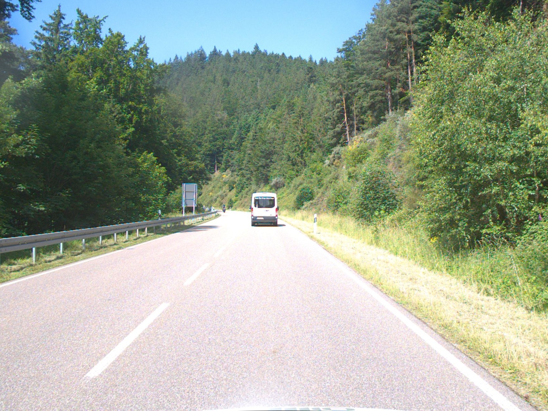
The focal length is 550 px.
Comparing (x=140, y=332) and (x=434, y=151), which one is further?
(x=434, y=151)

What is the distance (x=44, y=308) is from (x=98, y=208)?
21057mm

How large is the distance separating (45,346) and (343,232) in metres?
24.4

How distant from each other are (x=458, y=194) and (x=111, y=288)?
344 inches

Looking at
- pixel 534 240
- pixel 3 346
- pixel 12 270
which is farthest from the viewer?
pixel 12 270

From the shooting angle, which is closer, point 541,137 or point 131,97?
point 541,137

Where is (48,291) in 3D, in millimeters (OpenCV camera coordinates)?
(-4038, 1477, 9977)

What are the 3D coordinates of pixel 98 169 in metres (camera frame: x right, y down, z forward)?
(-8.65, -1.72, 27.39)

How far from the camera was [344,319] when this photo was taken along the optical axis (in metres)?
7.57

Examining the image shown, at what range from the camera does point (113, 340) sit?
628 cm

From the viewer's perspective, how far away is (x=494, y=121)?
13940mm

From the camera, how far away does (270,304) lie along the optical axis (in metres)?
8.75

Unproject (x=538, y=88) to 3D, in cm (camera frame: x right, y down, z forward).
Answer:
(605, -255, 1253)

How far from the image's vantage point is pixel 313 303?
879cm

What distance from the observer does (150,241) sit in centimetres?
2457

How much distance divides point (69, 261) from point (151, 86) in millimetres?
60202

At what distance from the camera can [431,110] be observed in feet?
45.8

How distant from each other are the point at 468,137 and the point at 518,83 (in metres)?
1.62

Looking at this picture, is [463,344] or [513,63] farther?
[513,63]

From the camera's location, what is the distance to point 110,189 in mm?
28581

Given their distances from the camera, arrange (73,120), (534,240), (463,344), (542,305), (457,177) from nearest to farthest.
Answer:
1. (463,344)
2. (542,305)
3. (534,240)
4. (457,177)
5. (73,120)

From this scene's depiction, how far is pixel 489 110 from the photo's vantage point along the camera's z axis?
13281mm

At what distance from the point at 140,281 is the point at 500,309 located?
6901mm
